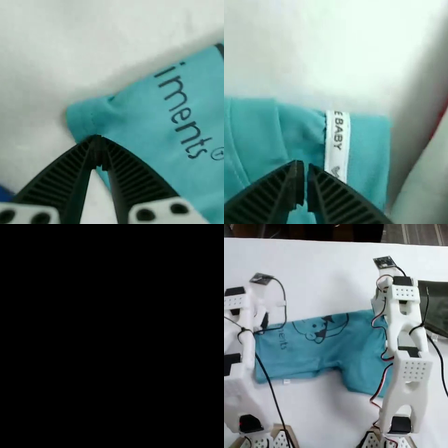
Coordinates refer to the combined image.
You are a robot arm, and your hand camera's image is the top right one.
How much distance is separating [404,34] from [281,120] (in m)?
0.064

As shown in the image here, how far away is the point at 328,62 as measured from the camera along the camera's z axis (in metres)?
0.134

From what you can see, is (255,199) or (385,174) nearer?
(255,199)

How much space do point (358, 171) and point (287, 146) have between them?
0.034 meters

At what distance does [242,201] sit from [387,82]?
3.08 inches

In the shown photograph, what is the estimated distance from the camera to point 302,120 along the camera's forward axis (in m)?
0.133

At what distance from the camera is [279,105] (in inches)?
5.32

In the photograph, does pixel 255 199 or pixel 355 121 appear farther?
pixel 355 121

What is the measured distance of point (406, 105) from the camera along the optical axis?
0.140 meters

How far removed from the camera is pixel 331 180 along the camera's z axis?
115mm

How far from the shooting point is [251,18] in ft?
0.421

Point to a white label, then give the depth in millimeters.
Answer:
[336, 142], 132 millimeters

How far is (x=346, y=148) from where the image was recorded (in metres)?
0.134

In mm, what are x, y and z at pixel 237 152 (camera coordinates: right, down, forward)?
(-44, 18, 134)

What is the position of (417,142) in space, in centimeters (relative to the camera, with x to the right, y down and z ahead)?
(3.8, 1.4, 14.4)

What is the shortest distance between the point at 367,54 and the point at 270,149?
0.060 meters

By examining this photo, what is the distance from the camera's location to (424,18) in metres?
0.131
